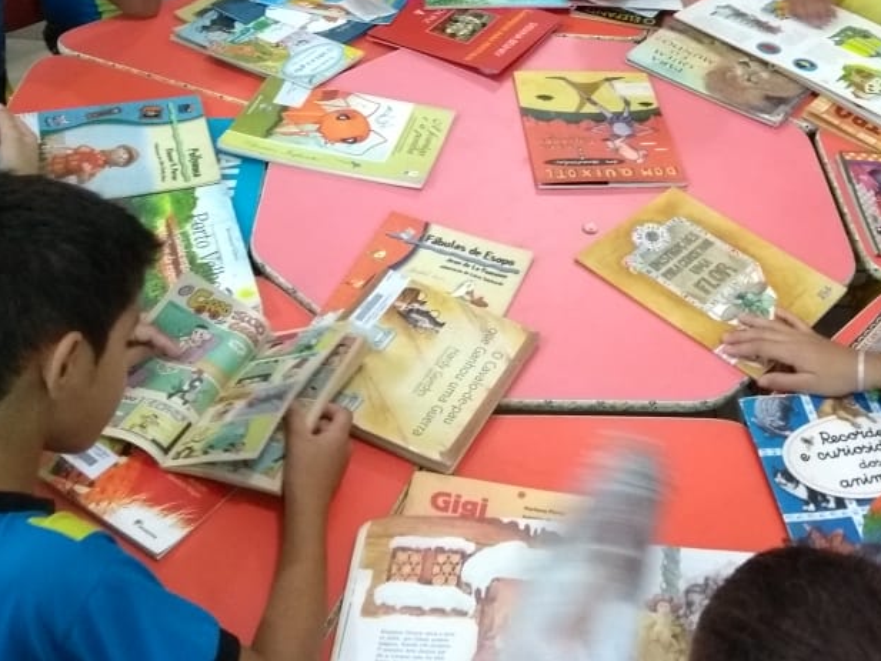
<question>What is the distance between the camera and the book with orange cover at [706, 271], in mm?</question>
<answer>1665 millimetres</answer>
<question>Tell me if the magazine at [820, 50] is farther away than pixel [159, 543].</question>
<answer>yes</answer>
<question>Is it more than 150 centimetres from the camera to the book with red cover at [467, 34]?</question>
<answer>yes</answer>
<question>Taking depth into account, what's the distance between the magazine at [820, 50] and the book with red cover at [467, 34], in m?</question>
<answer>0.462 metres</answer>
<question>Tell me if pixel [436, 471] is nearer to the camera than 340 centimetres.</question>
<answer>yes</answer>
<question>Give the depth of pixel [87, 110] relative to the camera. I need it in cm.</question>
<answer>176.3 centimetres</answer>
